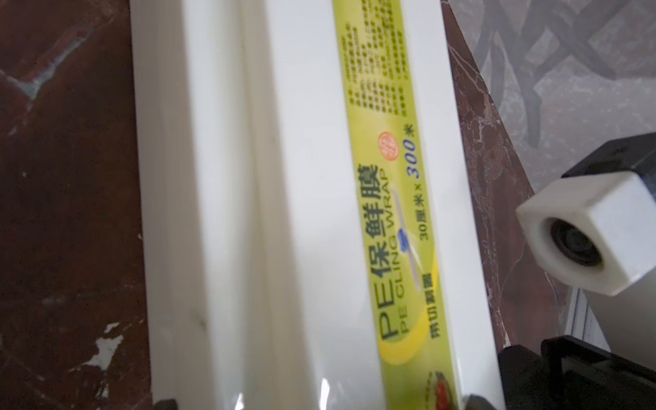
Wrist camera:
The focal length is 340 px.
camera-to-pixel (496,65) distance	44.6 cm.
viewer distance to pixel (620,195)	9.4 cm.
pixel (98,226) → pixel (271,49) length	9.2 cm.
farther of pixel (33,260) and pixel (271,49)	Pixel (33,260).
